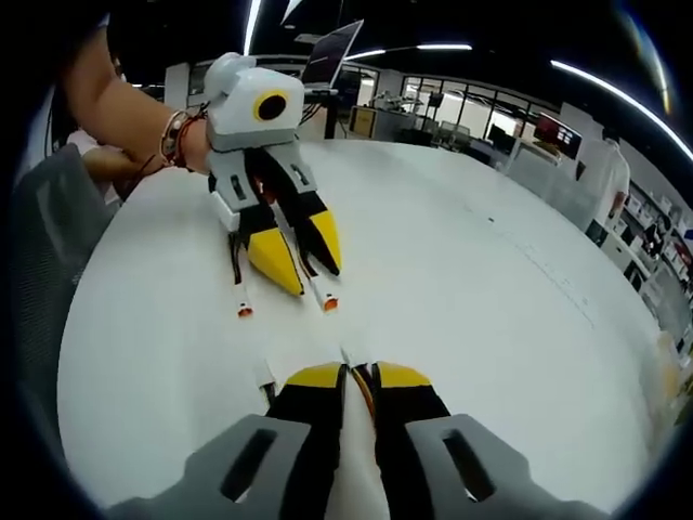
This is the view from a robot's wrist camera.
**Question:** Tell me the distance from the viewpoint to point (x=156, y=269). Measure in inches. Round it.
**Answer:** 6

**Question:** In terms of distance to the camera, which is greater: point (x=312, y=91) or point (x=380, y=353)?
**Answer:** point (x=312, y=91)

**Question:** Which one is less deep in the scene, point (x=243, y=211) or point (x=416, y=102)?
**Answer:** point (x=243, y=211)

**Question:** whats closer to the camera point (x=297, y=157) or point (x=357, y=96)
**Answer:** point (x=297, y=157)

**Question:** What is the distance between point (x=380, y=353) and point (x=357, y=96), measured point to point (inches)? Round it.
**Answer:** 246

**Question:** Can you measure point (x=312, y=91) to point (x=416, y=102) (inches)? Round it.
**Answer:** 209

